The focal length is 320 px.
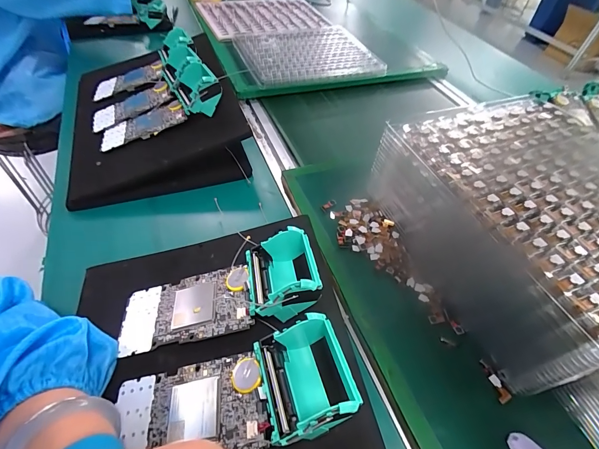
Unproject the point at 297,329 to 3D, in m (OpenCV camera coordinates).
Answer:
(-0.002, 0.077, 0.236)

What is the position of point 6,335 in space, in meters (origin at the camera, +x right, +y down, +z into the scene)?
(-0.219, 0.083, 0.241)

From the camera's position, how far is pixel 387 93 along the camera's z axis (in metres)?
0.699

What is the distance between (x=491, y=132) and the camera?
36.9 centimetres

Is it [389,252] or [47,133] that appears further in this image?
[47,133]

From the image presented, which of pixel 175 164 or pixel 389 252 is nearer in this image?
pixel 389 252

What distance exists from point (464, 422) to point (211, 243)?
29.9 cm

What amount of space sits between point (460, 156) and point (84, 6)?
2.853 ft

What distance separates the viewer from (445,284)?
357 millimetres

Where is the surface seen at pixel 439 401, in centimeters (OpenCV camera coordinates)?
(12.5, 15.9, 28.9)

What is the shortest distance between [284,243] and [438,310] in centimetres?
18.1

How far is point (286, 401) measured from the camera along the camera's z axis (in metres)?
0.220

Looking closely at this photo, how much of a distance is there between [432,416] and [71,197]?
1.574ft

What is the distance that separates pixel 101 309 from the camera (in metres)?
0.344

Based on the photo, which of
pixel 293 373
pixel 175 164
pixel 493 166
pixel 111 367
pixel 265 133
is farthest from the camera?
pixel 265 133

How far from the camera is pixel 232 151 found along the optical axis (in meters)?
0.449

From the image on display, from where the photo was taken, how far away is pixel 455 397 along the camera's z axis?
0.292 meters

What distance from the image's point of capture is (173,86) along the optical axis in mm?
489

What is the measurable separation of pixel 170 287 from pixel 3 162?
45.53 inches

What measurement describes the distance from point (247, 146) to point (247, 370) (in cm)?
40.0

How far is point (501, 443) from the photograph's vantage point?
27.6 cm

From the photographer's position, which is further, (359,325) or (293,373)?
(359,325)

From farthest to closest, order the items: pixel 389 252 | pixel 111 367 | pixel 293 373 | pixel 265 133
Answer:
pixel 265 133 > pixel 389 252 > pixel 111 367 > pixel 293 373
